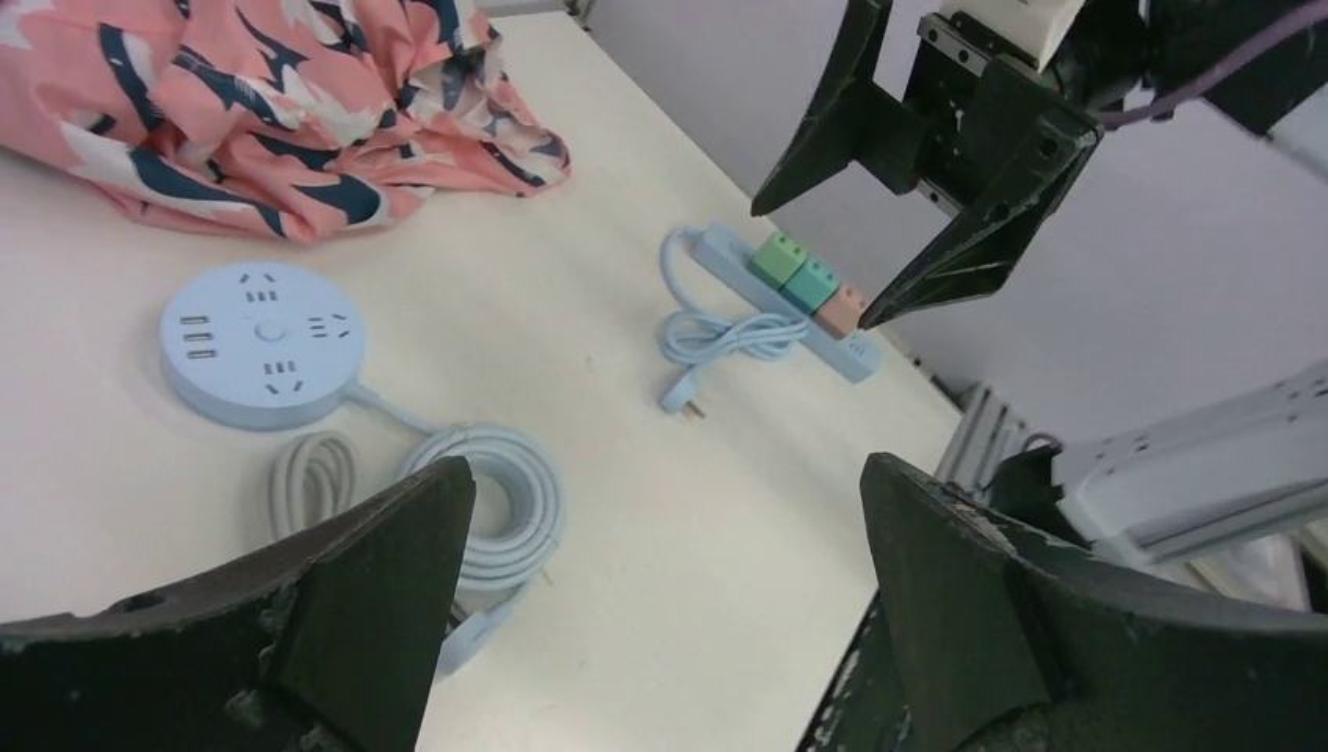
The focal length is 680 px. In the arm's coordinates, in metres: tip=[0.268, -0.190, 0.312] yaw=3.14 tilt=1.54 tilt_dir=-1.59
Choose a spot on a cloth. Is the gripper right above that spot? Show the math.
Cloth: at (270, 118)
Where the gripper would land: (425, 717)
Gap right in the picture ≈ -0.178 m
Gap up in the picture ≈ 0.310 m
Picture right, in the arm's axes = (cos(yaw), sin(yaw)) = (cos(3.14), sin(3.14)) = (-1.000, 0.002)
Picture up, in the arm's axes = (-sin(yaw), cos(yaw)) = (-0.002, -1.000)
Move = gap right × picture right + gap up × picture up = -0.178 × (-1.000, 0.002) + 0.310 × (-0.002, -1.000) = (0.177, -0.310) m
New position = tip + move = (0.268, -0.190) + (0.177, -0.310) = (0.445, -0.500) m
Distance to move = √(0.177² + (-0.310)²) = 0.357 m
Lined up (within 0.02 m)? 0.357 ≥ 0.02, so no
